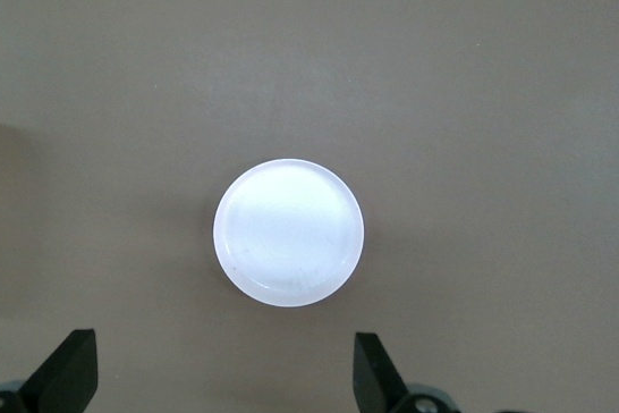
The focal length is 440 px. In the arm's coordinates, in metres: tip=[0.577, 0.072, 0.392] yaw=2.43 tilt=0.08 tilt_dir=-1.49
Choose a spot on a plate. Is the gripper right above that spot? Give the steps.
Plate: at (287, 224)
Spot straight below the gripper: (265, 212)
Gap right in the picture ≈ 0.027 m
Gap up in the picture ≈ -0.015 m
Picture right, in the arm's axes = (cos(yaw), sin(yaw)) = (cos(2.43), sin(2.43)) = (-0.757, 0.653)
Picture up, in the arm's axes = (-sin(yaw), cos(yaw)) = (-0.653, -0.757)
Move = gap right * picture right + gap up * picture up = 0.027 * (-0.757, 0.653) + (-0.015) * (-0.653, -0.757) = (-0.011, 0.029) m
New position = tip + move = (0.577, 0.072) + (-0.011, 0.029) = (0.566, 0.101) m
Length of the move = sqrt((-0.011)^2 + 0.029^2) = 0.031 m
Lined up (within 0.02 m)? 0.031 >= 0.02, so no
